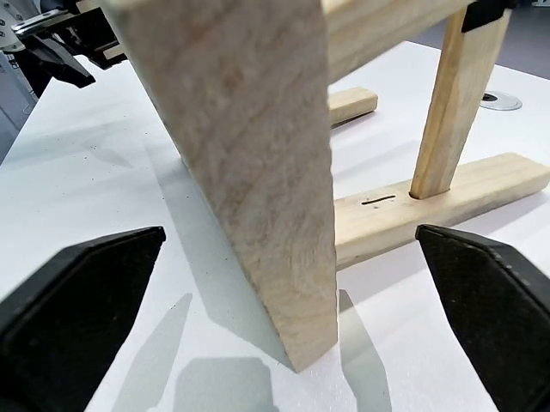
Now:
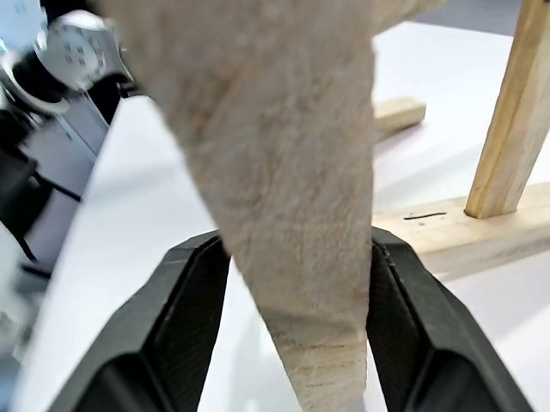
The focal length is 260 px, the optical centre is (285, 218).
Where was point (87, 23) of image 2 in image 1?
out of view
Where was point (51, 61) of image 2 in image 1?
out of view
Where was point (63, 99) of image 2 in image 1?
out of view
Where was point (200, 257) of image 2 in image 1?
on the gripper
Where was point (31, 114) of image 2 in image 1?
out of view
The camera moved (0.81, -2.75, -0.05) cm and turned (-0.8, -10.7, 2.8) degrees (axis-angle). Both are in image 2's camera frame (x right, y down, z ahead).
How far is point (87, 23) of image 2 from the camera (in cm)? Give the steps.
In image 1: out of view, so can't triangulate
Depth by eye ≈ 26.0 cm
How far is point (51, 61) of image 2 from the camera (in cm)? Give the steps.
In image 1: out of view, so can't triangulate
Depth by eye ≈ 26.8 cm
